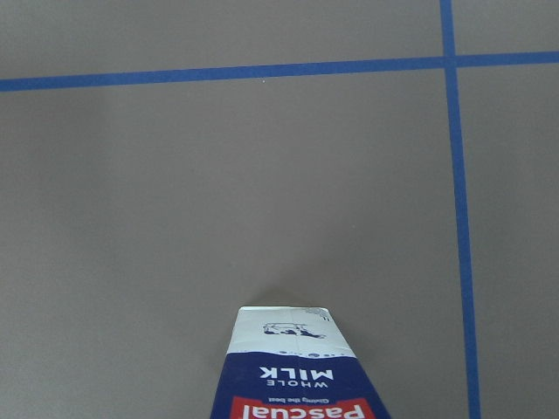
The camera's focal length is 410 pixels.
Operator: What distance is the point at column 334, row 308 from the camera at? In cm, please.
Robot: It's 33.9 centimetres away.
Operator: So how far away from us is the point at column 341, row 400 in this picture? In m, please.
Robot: Approximately 0.183 metres.
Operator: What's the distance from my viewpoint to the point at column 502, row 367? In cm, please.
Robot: Its depth is about 34.2 centimetres.
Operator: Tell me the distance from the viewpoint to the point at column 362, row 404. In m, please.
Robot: Roughly 0.179 metres from the viewpoint.
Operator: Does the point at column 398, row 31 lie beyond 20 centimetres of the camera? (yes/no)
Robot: yes
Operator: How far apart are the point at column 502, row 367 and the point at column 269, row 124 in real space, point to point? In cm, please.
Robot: Around 28.4 centimetres, point to point.
